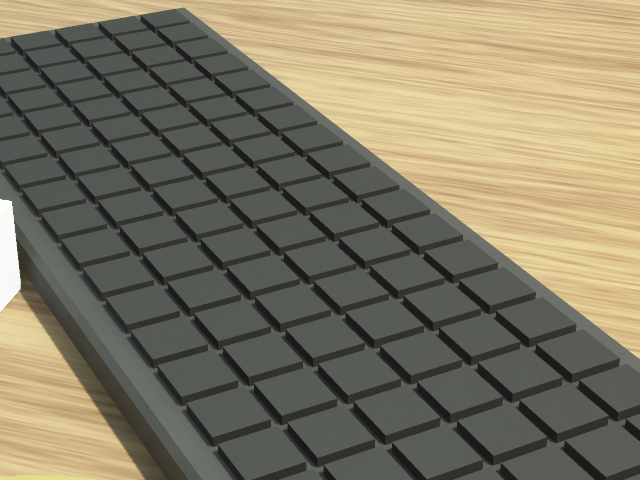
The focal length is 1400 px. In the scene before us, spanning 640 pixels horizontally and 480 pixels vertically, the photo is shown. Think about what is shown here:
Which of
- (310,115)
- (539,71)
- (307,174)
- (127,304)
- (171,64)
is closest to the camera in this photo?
(127,304)

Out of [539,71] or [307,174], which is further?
[539,71]

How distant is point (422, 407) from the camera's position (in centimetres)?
35.5

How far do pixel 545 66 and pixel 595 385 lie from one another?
0.852ft

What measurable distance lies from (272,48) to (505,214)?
0.173 m

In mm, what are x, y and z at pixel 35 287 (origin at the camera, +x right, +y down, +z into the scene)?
(-87, 15, 431)

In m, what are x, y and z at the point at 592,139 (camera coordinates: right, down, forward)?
(0.104, -0.038, 0.535)

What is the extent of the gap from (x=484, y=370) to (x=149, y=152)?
16.4 cm

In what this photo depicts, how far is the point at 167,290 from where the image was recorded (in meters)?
0.409

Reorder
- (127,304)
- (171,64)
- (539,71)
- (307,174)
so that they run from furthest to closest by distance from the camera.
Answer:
(539,71) > (171,64) > (307,174) > (127,304)

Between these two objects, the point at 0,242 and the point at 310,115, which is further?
the point at 310,115

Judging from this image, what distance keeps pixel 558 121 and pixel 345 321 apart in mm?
189

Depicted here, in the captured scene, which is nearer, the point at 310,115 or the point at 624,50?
the point at 310,115

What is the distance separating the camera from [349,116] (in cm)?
55.1

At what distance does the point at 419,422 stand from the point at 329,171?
0.462ft

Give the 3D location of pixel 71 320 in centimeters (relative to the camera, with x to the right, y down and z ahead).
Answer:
(-7.1, 2.3, 40.1)

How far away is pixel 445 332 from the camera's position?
38.5cm

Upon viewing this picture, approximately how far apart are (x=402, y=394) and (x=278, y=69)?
260 millimetres

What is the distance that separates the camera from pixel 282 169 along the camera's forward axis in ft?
1.547

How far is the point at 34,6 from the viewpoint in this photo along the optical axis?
25.78 inches

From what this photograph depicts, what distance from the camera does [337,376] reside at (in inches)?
14.43

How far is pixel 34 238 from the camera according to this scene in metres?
0.435

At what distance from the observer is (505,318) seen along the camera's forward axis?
39.2 centimetres
